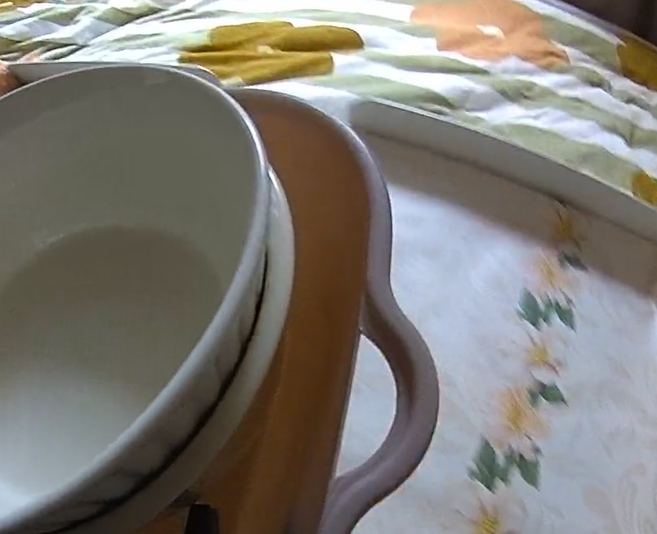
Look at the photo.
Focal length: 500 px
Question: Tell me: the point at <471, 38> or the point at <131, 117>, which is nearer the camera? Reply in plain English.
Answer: Depth-wise, of the point at <471, 38> and the point at <131, 117>, the nearer is the point at <131, 117>.

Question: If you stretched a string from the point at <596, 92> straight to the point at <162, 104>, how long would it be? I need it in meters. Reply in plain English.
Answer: Between the point at <596, 92> and the point at <162, 104>, the distance is 0.876 meters.

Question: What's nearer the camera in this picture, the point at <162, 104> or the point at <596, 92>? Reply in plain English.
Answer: Checking the point at <162, 104> against the point at <596, 92>, the one with less depth is the point at <162, 104>.

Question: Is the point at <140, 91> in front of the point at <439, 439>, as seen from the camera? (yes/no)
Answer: Yes

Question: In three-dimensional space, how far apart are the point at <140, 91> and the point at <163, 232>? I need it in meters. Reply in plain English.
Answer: distance from the point at <140, 91> to the point at <163, 232> is roughly 0.039 meters

